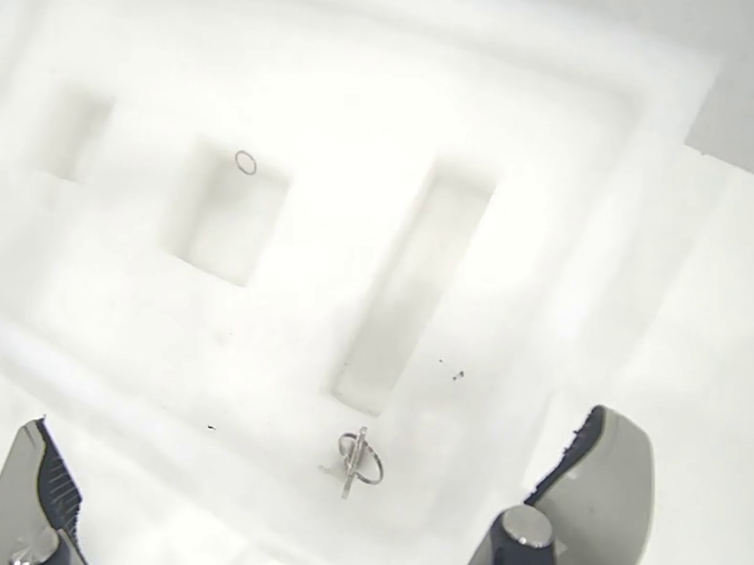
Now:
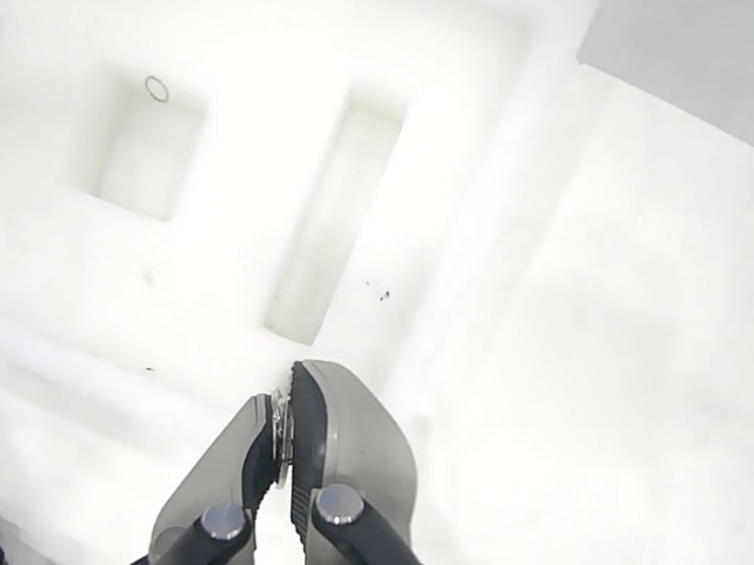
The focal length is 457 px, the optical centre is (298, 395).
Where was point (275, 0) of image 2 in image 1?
[365, 79]
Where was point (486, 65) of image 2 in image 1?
[585, 138]
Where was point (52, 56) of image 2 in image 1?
[157, 132]
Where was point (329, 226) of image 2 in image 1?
[404, 299]
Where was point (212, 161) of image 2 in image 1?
[292, 231]
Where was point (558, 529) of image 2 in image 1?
out of view
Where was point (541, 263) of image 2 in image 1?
[645, 347]
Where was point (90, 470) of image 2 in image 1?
[150, 518]
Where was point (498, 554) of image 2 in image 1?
out of view
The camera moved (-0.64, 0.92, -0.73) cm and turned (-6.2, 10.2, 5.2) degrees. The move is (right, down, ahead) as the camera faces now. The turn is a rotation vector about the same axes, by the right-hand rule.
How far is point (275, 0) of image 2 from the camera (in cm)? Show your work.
Match in image 1: (365, 79)
Lens distortion: too large to triangulate
Depth by eye ≈ 15.7 cm
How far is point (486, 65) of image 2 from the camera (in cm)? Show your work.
Match in image 1: (585, 138)
Lens distortion: too large to triangulate
Depth by eye ≈ 15.2 cm
